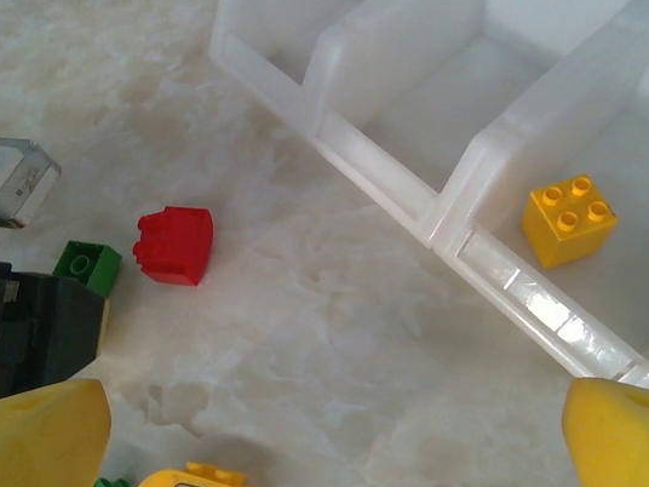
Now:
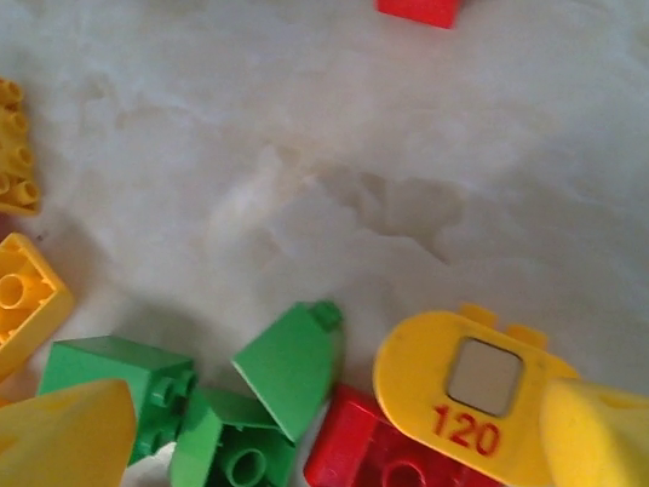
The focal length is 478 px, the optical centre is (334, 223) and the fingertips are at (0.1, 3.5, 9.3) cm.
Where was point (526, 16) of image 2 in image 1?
[243, 270]
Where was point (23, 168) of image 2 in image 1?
out of view
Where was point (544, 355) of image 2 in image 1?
[221, 485]
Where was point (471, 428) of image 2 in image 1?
out of view
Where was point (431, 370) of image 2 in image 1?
out of view
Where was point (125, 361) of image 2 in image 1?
out of view
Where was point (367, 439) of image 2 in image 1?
out of view
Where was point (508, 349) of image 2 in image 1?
[201, 486]
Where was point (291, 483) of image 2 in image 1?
out of view
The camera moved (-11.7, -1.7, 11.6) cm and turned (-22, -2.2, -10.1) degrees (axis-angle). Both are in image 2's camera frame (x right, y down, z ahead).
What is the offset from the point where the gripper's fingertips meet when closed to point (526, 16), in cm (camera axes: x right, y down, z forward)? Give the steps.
Same point in image 1: (243, 270)
Lens distortion: small
Corrected for the turn = (243, 270) rotated by (22, 2.2, 10.1) degrees = (268, 68)
Disparity in x = 268 - 526 = -258 px
Pixels from centre = 268 - 334 = -66 px
Depth = (focal length · move right - pixels from centre · move ahead) / disparity = (478 · (-11.7) - (-66) · 11.6) / (-258) = (-5592.6 - (-765.6)) / (-258) = -4827 / (-258) = 18.7 cm
Right of the camera = (x - centre x) · depth / focal length = (526 - 334) · 18.7 / 478 = 7.5 cm
Down from the camera = (y - centre y) · depth / focal length = (16 - 223) · 18.7 / 478 = -8.1 cm
Offset = (right, down, depth) - fingertips = (7.5, -8.1, 18.7) - (0.1, 3.5, 9.3) = (7.4, -11.6, 9.4) cm
Between the fingers? no
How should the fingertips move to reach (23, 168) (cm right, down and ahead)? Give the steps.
Same point in image 1: out of view, so can't triangulate
Estimated depth ≈ 20.2 cm
Right of the camera ≈ -13.3 cm
Down from the camera ≈ -2.3 cm
Offset = (right, down, depth) - fingertips = (-13.3, -2.3, 20.2) - (0.1, 3.5, 9.3) = (-13.4, -5.8, 10.9) cm
Between the fingers? no
